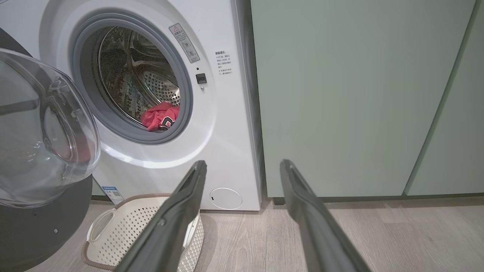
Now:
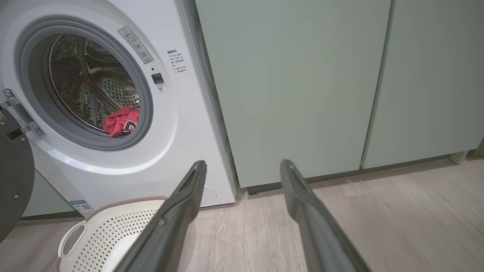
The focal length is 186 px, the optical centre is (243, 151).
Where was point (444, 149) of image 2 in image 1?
out of view
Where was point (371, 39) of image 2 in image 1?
[441, 55]
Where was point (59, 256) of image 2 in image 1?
[88, 240]
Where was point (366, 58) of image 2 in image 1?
[432, 75]
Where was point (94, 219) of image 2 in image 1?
[122, 207]
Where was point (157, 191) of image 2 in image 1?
hidden
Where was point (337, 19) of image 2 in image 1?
[405, 30]
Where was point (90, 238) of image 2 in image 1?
[117, 226]
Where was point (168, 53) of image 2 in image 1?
[216, 54]
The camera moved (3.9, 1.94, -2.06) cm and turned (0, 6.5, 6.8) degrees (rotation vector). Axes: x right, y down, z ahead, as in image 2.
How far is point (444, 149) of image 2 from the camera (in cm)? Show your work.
Match in image 1: out of view, so can't triangulate
Depth ≈ 62.5 cm
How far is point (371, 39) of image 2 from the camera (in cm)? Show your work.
Match in image 1: (441, 55)
Lens distortion: too large to triangulate
Depth ≈ 42.9 cm
